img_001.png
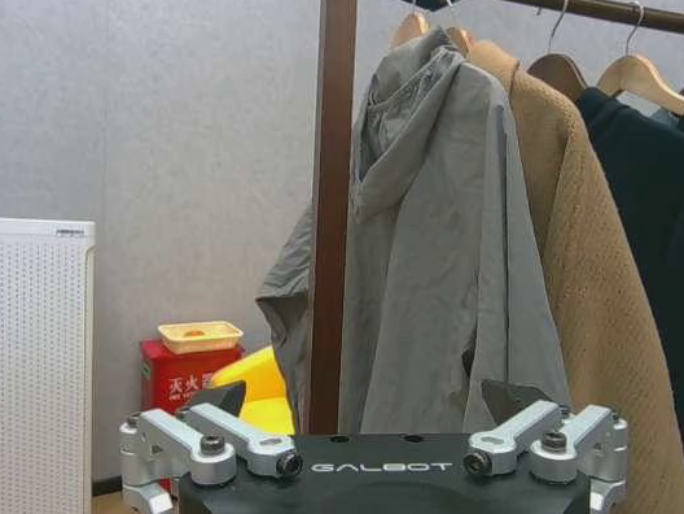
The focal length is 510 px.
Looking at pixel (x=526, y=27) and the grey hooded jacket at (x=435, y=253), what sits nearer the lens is the grey hooded jacket at (x=435, y=253).
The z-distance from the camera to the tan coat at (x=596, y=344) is 0.4 meters.
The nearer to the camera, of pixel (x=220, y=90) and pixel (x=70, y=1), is pixel (x=70, y=1).
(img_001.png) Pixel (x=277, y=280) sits 0.7 meters from the camera.
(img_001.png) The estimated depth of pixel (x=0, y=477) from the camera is 1.2 meters.
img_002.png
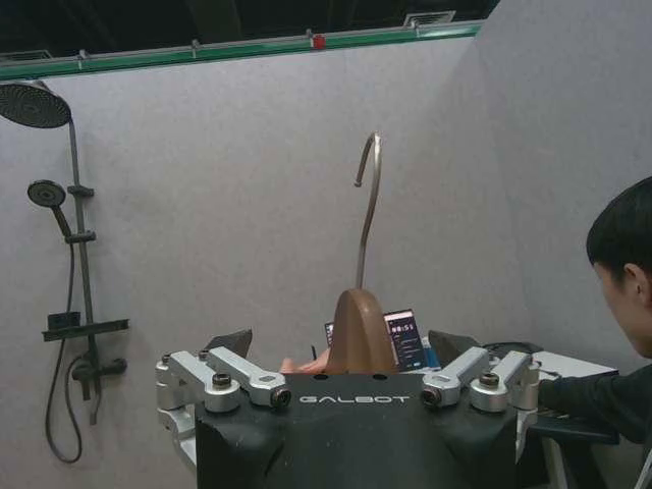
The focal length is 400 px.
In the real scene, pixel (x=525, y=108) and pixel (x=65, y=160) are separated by 1.9 meters, point to point.
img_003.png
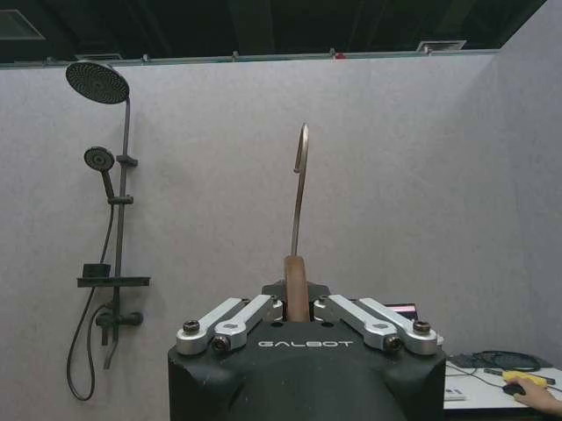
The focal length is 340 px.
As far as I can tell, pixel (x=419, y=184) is 1.6 meters from the camera.
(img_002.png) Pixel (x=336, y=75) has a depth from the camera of 1.8 meters.
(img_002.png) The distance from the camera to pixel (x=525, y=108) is 1.6 meters.
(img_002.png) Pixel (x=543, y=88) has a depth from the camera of 1.5 meters.
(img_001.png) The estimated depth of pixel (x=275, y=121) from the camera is 2.1 meters.
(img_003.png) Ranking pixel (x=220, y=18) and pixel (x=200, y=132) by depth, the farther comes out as pixel (x=220, y=18).
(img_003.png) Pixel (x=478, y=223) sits 1.6 meters from the camera.
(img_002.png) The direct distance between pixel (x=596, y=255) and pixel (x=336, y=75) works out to 1.5 meters.
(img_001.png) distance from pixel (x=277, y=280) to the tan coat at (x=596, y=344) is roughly 0.5 meters
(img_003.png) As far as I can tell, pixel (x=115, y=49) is 3.9 meters from the camera.
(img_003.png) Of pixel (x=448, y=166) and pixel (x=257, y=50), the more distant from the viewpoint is pixel (x=257, y=50).
